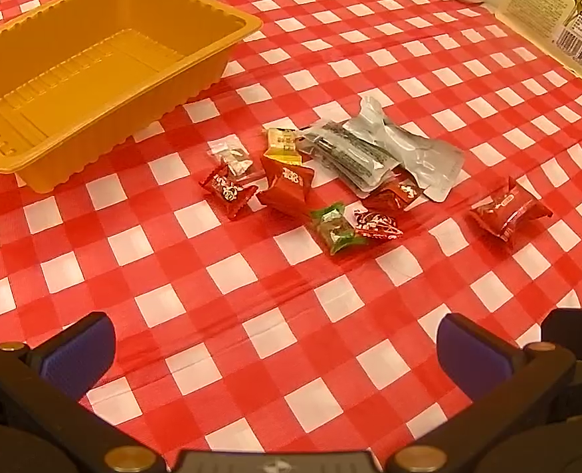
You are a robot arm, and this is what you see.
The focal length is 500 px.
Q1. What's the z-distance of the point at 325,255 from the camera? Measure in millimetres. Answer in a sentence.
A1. The point at 325,255 has a depth from the camera of 368 mm.

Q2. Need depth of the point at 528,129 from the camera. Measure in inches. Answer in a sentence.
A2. From where the picture was taken, the point at 528,129 is about 19.3 in away.

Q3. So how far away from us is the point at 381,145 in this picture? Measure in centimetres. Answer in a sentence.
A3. In this image, the depth of the point at 381,145 is roughly 43.1 cm.

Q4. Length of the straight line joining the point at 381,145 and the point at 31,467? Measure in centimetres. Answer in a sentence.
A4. The distance from the point at 381,145 to the point at 31,467 is 40.8 cm.

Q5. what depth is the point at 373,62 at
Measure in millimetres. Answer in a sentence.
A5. The point at 373,62 appears at a camera distance of 525 mm.

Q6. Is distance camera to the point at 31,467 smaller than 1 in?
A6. Nope

